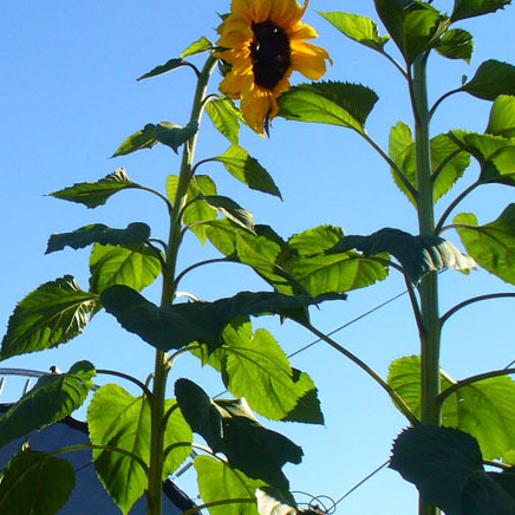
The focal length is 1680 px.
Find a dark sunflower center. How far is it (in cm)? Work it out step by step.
Position in the image: (269, 54)
Opposite edges: (268, 20), (269, 89)
Apparent size = sqrt((269 - 268)**2 + (89 - 20)**2) = 69 px
Real size ~ 9.2 cm
Depth = focal length * real size / apparent size = 1680 * 9.2 / 69 = 224.0 cm
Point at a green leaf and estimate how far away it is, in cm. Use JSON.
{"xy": [512, 510], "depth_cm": 167.6}
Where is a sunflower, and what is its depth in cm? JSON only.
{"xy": [266, 52], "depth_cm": 224.0}
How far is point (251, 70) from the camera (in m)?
2.25
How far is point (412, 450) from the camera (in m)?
1.74
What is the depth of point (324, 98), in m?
2.12
